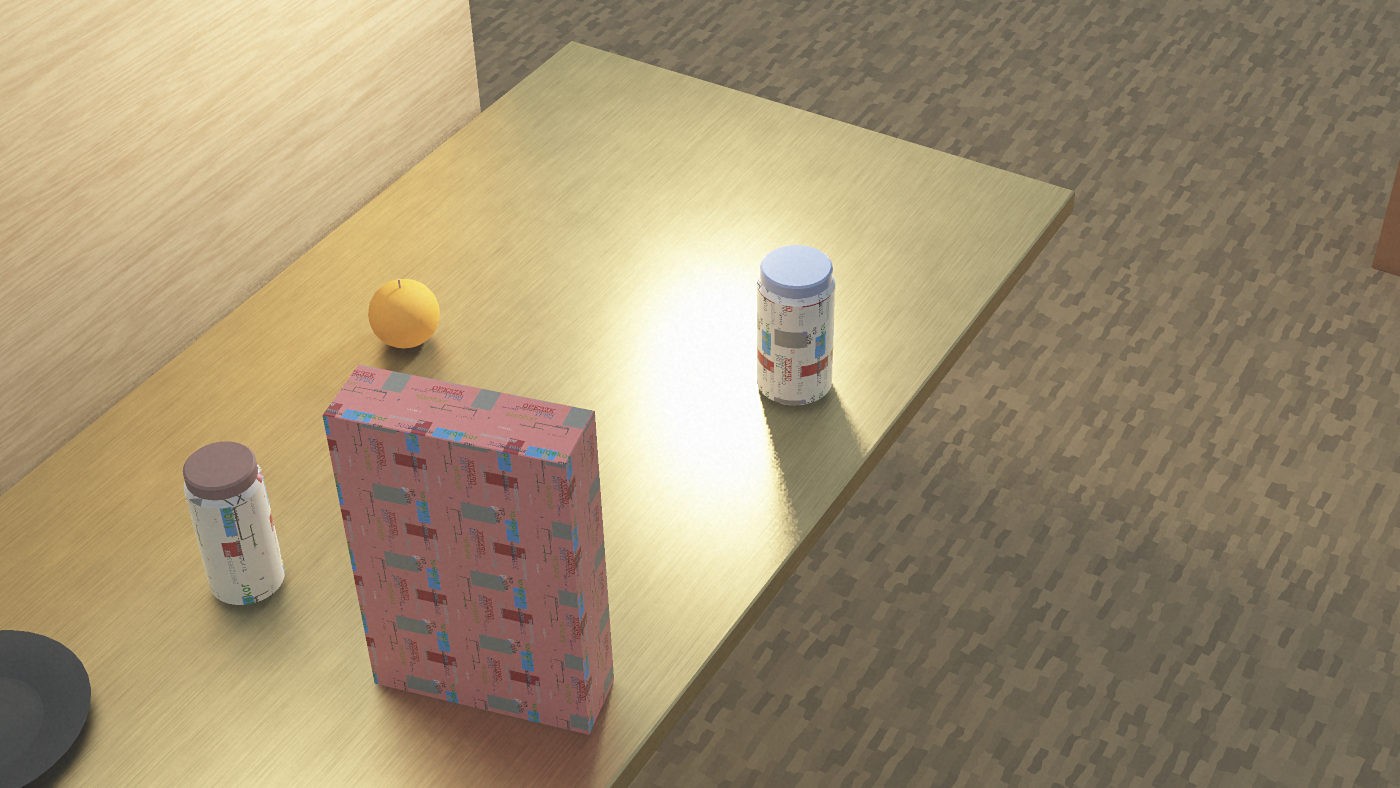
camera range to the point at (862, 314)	1.9 meters
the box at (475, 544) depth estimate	1.4 meters
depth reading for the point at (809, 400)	1.8 meters
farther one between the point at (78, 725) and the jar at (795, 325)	The jar at (795, 325)
